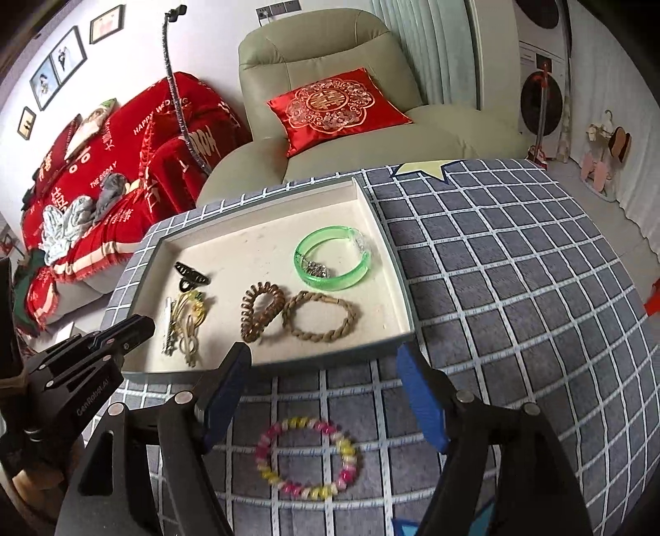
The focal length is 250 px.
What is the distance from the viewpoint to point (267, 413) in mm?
172

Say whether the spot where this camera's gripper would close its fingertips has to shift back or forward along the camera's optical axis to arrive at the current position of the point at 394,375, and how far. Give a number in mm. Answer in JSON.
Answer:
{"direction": "forward", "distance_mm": 41}

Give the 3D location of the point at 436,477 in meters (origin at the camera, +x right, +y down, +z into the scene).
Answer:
(0.074, 0.128, 0.116)

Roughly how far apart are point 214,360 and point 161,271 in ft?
0.590

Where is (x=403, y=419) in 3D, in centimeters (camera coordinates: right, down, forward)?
(5.5, 9.3, 14.8)

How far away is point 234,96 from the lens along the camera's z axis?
114.2 centimetres

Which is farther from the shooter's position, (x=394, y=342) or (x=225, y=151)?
(x=225, y=151)

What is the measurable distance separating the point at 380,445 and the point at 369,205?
0.708 ft

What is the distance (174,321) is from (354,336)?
7.45 inches

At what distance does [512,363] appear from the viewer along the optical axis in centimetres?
14.7

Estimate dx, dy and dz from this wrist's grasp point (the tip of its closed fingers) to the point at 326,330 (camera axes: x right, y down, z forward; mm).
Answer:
(1, 3, 75)

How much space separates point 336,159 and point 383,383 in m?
0.580

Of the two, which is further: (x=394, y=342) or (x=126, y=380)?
(x=126, y=380)

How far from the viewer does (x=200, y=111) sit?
0.980m

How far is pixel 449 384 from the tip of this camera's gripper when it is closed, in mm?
67

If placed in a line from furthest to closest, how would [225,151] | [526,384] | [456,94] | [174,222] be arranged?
[225,151] > [456,94] > [174,222] > [526,384]

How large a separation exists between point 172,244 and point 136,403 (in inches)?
8.94

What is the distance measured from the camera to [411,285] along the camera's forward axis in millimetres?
214

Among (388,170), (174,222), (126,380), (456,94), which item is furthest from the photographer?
(456,94)

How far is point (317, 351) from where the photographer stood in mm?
195

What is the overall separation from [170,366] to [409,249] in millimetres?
269

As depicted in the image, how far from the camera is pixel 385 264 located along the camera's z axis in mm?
225

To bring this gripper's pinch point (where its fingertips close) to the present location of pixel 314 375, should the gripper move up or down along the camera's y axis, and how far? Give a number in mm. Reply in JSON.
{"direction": "down", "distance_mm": 35}

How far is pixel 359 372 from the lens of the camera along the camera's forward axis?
178 mm

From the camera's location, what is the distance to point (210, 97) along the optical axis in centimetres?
103.0

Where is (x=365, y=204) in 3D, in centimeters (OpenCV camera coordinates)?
(4.5, -8.2, 25.7)

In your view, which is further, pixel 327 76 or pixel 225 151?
pixel 225 151
